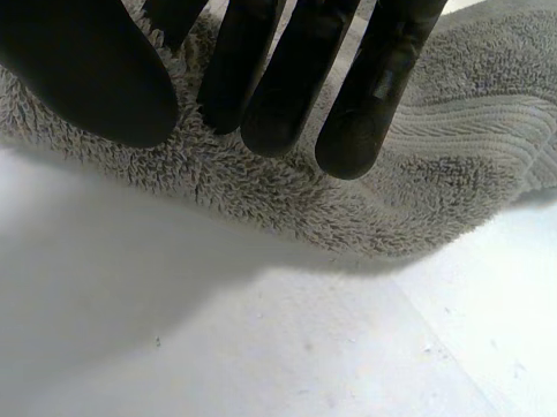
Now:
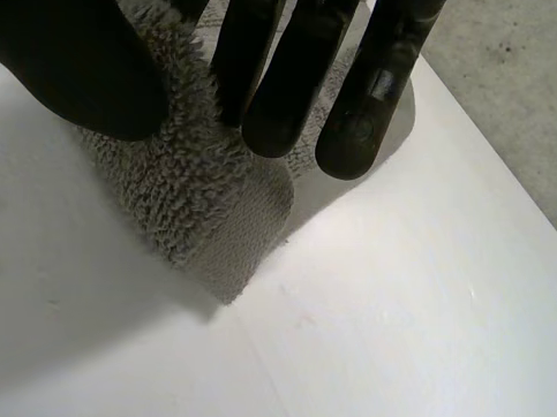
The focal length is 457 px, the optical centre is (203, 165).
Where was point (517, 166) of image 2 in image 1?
out of view
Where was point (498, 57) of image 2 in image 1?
out of view
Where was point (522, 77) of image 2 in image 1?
out of view
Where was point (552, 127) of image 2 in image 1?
out of view
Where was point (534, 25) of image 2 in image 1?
out of view
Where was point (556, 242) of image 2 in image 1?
out of view
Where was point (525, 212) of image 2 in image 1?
out of view
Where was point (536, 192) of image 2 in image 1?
out of view
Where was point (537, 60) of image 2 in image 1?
out of view
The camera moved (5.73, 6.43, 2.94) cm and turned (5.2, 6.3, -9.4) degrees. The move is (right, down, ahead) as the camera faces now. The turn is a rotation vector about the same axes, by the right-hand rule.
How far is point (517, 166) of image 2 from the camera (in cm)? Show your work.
Same point in image 1: out of view, so can't triangulate
Depth ≈ 54.7 cm
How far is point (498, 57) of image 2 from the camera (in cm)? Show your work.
Same point in image 1: out of view, so can't triangulate
Depth ≈ 54.8 cm
